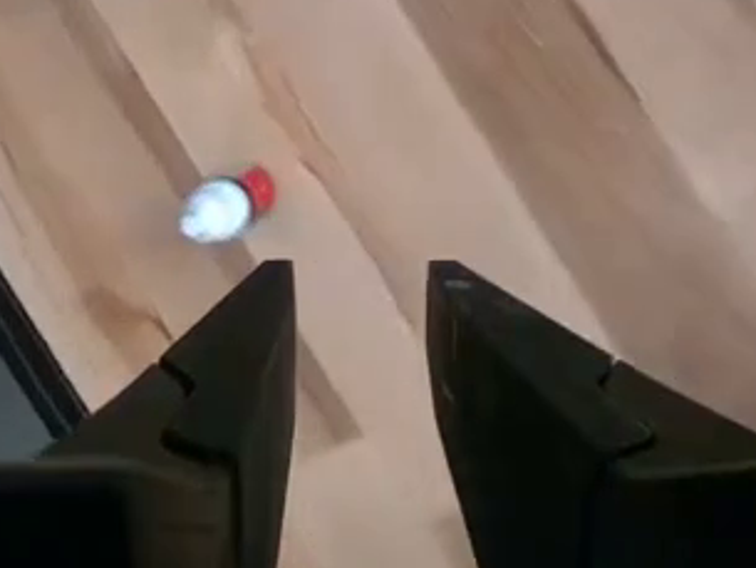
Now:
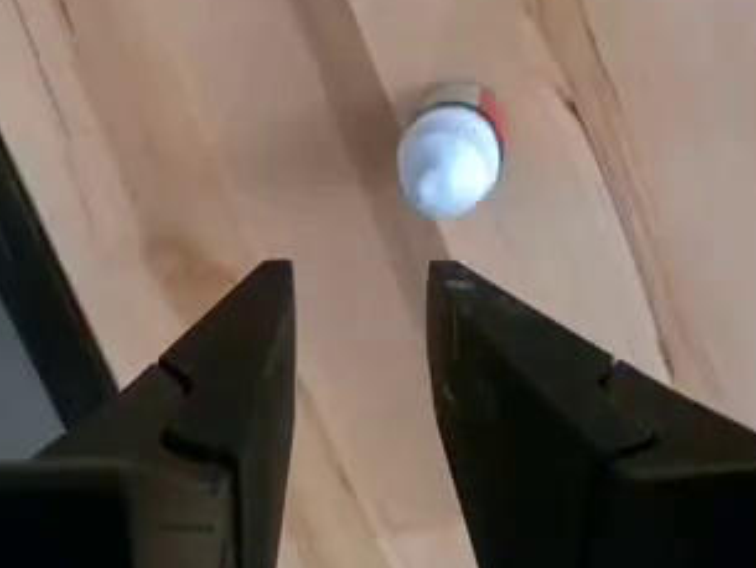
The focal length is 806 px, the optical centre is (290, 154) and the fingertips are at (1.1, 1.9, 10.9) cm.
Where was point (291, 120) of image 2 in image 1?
[153, 204]
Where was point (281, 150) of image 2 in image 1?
[151, 224]
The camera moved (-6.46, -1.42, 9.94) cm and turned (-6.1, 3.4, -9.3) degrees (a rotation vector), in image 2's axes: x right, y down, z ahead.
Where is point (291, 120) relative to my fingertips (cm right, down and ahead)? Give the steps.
In image 1: (153, 204)
Lens distortion: small
Corrected for the turn = (153, 204) rotated by (6.1, -3.4, 9.3) degrees = (104, 92)
Shift in x = 104 - 291 = -187 px
Pixels from centre = 104 - 290 = -186 px
Depth = (focal length * move right - pixels from centre * move ahead) / shift = (806 * (-6.46) - (-186) * 9.94) / (-187) = (-5206.76 - (-1848.84)) / (-187) = -3357.92 / (-187) = 18.0 cm
Right of the camera = (x - centre x) * depth / focal length = (291 - 290) * 18.0 / 806 = 0.0 cm
Down from the camera = (y - centre y) * depth / focal length = (120 - 154) * 18.0 / 806 = -0.8 cm
From the fingertips = (right, down, depth) - fingertips = (0.0, -0.8, 18.0) - (1.1, 1.9, 10.9) = (-1.1, -2.7, 7.1) cm
Between the fingers? no
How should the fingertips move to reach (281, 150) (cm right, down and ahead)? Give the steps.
In image 1: (151, 224)
Lens distortion: small
Corrected for the turn = (151, 224) rotated by (6.1, -3.4, 9.3) degrees = (99, 111)
Shift in x = 99 - 281 = -182 px
Pixels from centre = 99 - 290 = -191 px
Depth = (focal length * move right - pixels from centre * move ahead) / shift = (806 * (-6.46) - (-191) * 9.94) / (-182) = (-5206.76 - (-1898.54)) / (-182) = -3308.22 / (-182) = 18.2 cm
Right of the camera = (x - centre x) * depth / focal length = (281 - 290) * 18.2 / 806 = -0.2 cm
Down from the camera = (y - centre y) * depth / focal length = (150 - 154) * 18.2 / 806 = -0.1 cm
From the fingertips = (right, down, depth) - fingertips = (-0.2, -0.1, 18.2) - (1.1, 1.9, 10.9) = (-1.3, -2.0, 7.3) cm
Between the fingers? no
